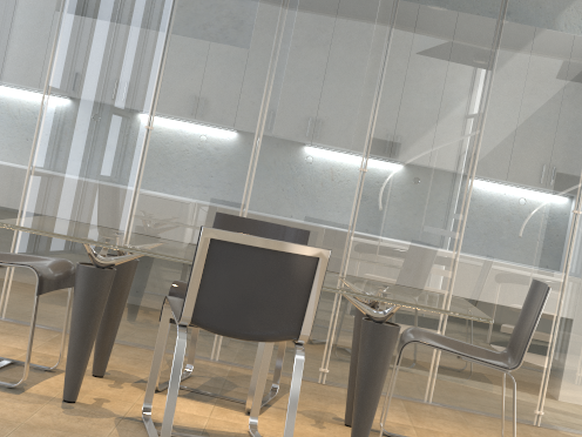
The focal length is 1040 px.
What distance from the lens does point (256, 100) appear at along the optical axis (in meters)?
6.38

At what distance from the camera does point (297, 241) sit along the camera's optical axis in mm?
5741

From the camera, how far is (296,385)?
4298 mm

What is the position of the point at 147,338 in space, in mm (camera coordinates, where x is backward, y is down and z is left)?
(-6400, 727, 872)

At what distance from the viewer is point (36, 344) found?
5901mm

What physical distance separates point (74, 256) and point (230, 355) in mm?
1125

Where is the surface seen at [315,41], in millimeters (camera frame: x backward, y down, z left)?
(-6351, -1087, -148)

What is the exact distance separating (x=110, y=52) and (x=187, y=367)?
1981 mm

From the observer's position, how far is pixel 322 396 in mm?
6007

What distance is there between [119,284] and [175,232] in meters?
1.12

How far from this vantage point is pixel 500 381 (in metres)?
6.37

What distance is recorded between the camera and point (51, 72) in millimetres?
6404

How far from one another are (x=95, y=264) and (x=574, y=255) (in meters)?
3.06

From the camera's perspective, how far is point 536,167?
20.8 ft

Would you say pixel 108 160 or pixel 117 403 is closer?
pixel 117 403

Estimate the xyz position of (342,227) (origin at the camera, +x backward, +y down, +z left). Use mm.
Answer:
(-6347, 52, -312)

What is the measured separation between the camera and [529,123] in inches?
250

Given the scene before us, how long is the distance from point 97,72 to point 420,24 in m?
2.00

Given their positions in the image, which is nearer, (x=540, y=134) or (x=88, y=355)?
(x=88, y=355)

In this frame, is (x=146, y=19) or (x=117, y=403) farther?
(x=146, y=19)

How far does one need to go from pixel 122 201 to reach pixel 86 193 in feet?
0.76
